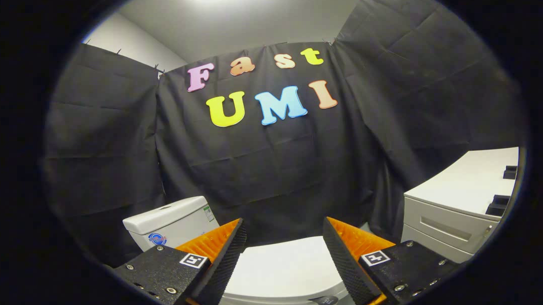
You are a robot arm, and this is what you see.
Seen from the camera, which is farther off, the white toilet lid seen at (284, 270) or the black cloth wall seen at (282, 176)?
The black cloth wall is deeper.
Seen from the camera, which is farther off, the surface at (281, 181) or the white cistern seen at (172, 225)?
The surface at (281, 181) is deeper.
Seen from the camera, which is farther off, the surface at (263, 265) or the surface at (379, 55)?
The surface at (379, 55) is deeper.
